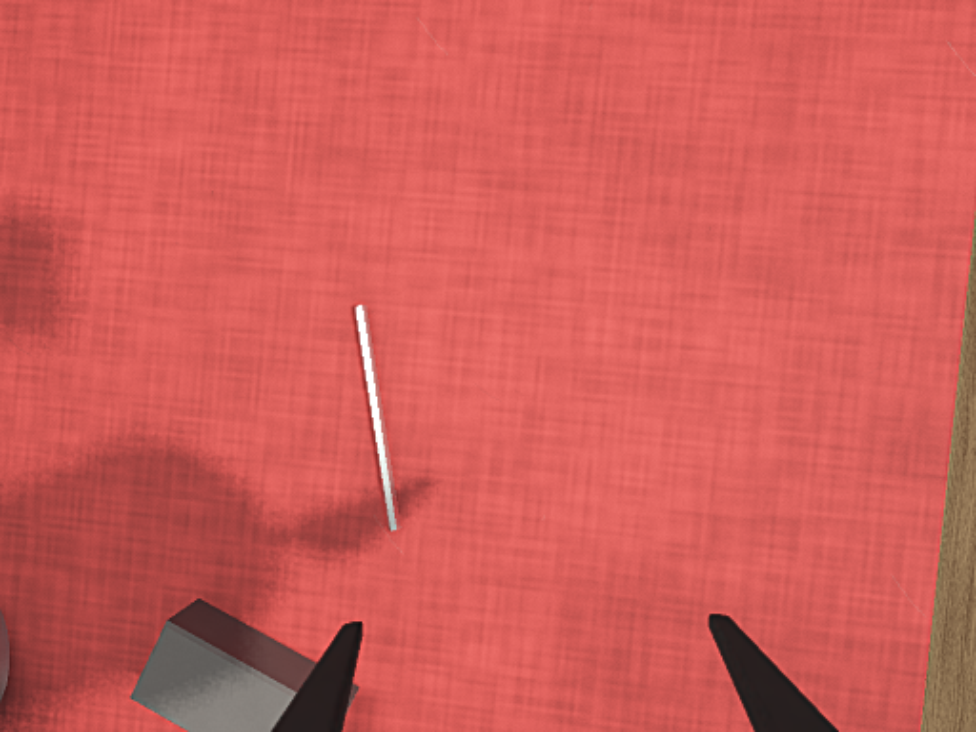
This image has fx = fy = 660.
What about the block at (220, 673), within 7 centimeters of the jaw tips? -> no
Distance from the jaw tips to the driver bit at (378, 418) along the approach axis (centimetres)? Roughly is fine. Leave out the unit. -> 12
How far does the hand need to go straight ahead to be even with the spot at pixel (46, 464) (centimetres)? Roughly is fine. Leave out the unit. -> 13
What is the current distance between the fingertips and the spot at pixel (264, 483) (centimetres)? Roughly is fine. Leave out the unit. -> 15
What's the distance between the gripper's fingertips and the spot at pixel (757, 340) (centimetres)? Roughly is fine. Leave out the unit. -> 15
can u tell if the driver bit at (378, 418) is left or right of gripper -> left
